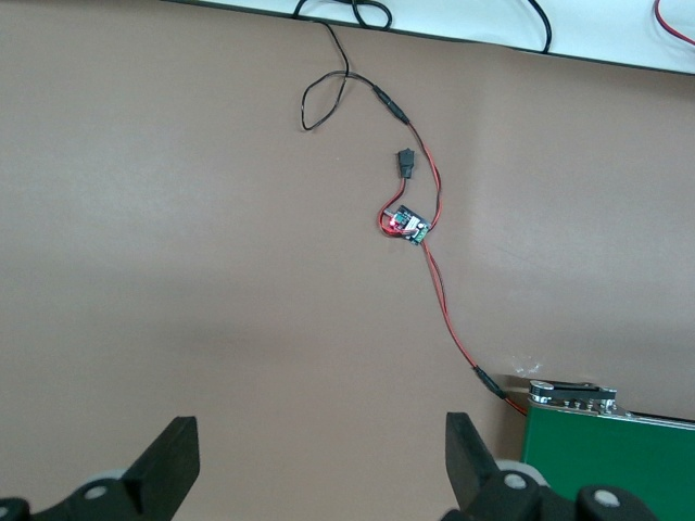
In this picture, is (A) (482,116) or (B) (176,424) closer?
(B) (176,424)

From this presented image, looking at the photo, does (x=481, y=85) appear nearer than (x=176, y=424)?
No

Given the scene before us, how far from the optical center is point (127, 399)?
590 millimetres

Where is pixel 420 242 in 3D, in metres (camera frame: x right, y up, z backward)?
(0.095, 0.031, -0.576)

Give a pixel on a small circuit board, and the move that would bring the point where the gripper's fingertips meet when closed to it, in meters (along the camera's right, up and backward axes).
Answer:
(407, 225), offset (0.087, 0.116, -0.402)

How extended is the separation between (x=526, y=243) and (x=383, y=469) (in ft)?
1.219

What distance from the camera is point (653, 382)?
57.9 cm

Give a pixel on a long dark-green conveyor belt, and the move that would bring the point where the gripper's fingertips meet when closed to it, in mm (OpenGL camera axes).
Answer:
[608,452], offset (328, -168, -350)

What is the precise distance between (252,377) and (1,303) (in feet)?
1.202

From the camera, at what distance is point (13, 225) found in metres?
0.580

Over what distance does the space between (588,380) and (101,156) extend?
2.433 ft

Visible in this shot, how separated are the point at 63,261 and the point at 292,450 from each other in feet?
1.366

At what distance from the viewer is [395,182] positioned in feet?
1.881

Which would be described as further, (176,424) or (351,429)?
(351,429)

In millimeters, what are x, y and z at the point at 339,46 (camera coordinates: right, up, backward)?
(-16, 297, -567)

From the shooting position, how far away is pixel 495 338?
1.903ft

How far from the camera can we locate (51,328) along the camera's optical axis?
0.586 meters

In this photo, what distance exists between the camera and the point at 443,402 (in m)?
0.584

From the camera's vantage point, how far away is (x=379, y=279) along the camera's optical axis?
580mm
